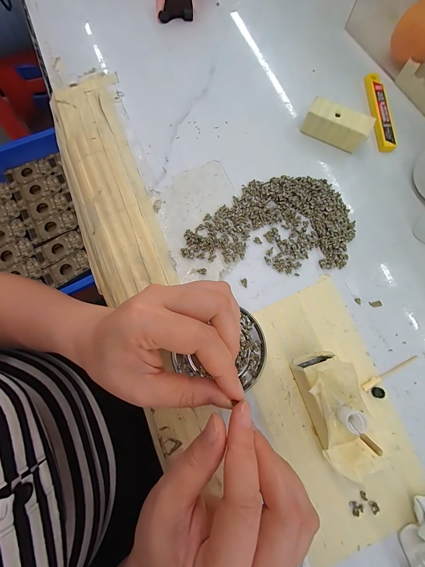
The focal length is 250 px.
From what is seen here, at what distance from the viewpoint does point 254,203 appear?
0.249 m

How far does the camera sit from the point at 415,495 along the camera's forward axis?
0.196 metres

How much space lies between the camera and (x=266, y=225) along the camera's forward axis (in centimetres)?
24.8

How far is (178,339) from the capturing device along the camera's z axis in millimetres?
133

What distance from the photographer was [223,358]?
0.137 m

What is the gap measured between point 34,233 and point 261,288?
1.756 feet

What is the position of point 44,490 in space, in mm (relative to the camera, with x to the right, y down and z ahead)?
(-132, 163, 196)

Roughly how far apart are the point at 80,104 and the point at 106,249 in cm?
18.2

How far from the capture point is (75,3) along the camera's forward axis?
32.7cm

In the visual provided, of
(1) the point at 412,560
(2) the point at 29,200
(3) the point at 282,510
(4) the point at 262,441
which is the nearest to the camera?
(3) the point at 282,510

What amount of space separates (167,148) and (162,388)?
0.244m

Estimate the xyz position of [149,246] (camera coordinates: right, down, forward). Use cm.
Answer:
(-6.1, -3.6, 23.6)

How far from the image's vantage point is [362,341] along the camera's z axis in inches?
8.91

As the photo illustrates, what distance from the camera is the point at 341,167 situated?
26.8 cm

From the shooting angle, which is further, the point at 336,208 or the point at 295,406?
the point at 336,208

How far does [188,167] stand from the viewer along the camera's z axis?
0.265 metres

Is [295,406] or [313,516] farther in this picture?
[295,406]

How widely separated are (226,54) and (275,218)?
0.224 m

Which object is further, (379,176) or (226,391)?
(379,176)

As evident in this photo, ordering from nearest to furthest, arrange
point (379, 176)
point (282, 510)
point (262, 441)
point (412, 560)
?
point (282, 510), point (262, 441), point (412, 560), point (379, 176)

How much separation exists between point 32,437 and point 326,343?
0.858ft

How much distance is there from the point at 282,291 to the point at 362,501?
0.176 metres

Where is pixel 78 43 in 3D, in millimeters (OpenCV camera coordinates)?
(-167, -298, 303)
